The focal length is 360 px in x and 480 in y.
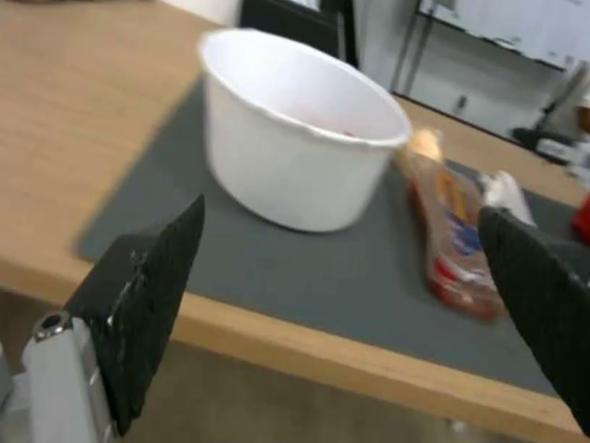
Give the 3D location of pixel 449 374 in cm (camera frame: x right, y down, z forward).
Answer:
(12.8, 9.4, 28.3)

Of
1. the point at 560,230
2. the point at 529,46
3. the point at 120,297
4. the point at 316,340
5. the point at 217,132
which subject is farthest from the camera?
the point at 529,46

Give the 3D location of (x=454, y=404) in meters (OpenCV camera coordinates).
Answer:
(0.128, 0.110, 0.275)

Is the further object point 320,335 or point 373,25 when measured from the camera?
point 373,25

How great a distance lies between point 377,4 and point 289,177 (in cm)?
291.4

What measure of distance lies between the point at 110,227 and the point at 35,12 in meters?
0.420

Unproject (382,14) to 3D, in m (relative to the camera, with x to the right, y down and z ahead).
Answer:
(0.725, -1.280, 2.857)

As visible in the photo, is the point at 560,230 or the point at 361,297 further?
the point at 560,230

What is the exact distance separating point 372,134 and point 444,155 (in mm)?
280

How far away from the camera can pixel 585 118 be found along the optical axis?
1.783 m

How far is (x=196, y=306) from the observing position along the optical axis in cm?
26.5

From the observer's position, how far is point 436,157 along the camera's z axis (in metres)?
0.510

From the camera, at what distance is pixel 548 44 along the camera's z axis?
2708mm

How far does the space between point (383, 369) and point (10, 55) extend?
502mm

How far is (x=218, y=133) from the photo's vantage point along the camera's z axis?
336mm

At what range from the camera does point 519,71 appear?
294.6 centimetres

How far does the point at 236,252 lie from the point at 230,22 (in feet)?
2.028

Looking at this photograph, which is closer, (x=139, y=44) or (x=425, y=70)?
(x=139, y=44)

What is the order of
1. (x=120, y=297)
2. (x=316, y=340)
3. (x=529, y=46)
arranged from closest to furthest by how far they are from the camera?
1. (x=120, y=297)
2. (x=316, y=340)
3. (x=529, y=46)

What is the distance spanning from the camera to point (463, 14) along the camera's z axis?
2.638 meters

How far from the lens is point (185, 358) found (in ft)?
3.700

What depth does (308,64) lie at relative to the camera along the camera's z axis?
0.470 meters

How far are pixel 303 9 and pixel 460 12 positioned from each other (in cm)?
248.5
